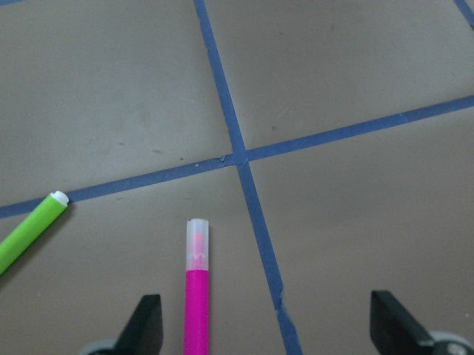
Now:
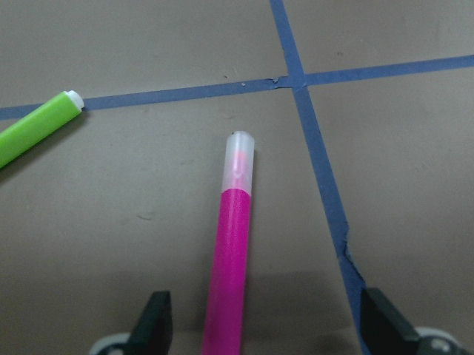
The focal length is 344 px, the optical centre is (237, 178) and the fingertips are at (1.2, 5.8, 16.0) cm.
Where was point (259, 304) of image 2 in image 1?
out of view
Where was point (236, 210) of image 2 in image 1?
[197, 287]
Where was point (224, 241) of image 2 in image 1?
[190, 314]
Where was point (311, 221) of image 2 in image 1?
[255, 284]
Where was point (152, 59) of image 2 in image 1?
[119, 146]
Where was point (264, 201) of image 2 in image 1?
[220, 271]
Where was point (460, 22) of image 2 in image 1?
[373, 84]
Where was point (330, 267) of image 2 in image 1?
[270, 319]
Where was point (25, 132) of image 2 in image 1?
[22, 237]
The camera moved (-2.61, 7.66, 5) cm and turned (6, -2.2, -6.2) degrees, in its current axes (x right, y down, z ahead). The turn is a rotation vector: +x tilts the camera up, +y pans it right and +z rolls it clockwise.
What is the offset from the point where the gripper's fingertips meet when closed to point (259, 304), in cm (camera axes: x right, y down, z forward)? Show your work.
Same point in image 1: out of view, so can't triangulate
Depth by eye: about 16.0 cm
Right of the camera = (x - centre x) * depth / focal length = (259 - 237) * 16.0 / 344 = 1.0 cm
Down from the camera = (y - centre y) * depth / focal length = (304 - 178) * 16.0 / 344 = 5.9 cm
Offset = (right, down, depth) - fingertips = (1.0, 5.9, 16.0) - (1.2, 5.8, 16.0) = (-0.2, 0.1, 0.0) cm
Between the fingers? yes
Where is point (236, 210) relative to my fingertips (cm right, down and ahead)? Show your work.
Same point in image 1: (197, 287)
Lens distortion: small
With the camera's turn undone = (197, 287) rotated by (-6, 2.2, 6.2) degrees = (195, 323)
Parallax in y = 323 - 210 = 113 px
Pixels from centre = 323 - 178 = 145 px
Depth = (focal length * move down - pixels from centre * move ahead) / parallax = (344 * 7.66 - 145 * 5) / 113 = (2635.04 - 725) / 113 = 1910.04 / 113 = 16.9 cm
Right of the camera = (x - centre x) * depth / focal length = (236 - 237) * 16.9 / 344 = 0.0 cm
Down from the camera = (y - centre y) * depth / focal length = (210 - 178) * 16.9 / 344 = 1.6 cm
Offset = (right, down, depth) - fingertips = (0.0, 1.6, 16.9) - (1.2, 5.8, 16.0) = (-1.2, -4.2, 0.9) cm
Between the fingers? no
